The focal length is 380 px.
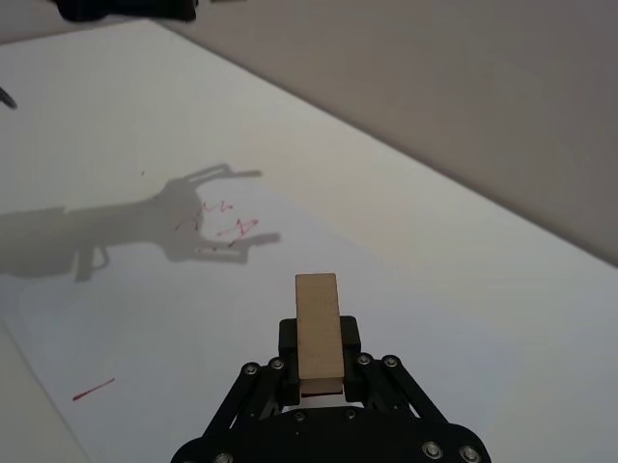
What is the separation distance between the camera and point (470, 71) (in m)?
0.307

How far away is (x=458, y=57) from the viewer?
308 millimetres

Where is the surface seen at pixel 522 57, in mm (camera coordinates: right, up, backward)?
(157, 127, -274)

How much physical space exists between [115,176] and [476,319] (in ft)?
1.037

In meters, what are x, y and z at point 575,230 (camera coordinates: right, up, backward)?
(0.222, 0.001, -0.311)

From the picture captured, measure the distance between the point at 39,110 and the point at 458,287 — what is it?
1.476ft

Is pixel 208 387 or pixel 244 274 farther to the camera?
pixel 244 274

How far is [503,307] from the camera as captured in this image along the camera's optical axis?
0.882 feet

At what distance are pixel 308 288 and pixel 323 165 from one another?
0.218 meters

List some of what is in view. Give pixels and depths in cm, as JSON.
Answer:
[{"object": "stamp", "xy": [317, 336], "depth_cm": 15.4}]

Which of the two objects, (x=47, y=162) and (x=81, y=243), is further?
(x=47, y=162)

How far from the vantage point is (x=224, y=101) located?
17.20 inches

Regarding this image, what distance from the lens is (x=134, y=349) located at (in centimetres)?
22.7

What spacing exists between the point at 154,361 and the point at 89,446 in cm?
5.0

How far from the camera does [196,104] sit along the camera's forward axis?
0.429 meters

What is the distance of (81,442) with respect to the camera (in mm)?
192

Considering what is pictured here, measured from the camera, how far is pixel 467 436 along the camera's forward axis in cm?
10.1
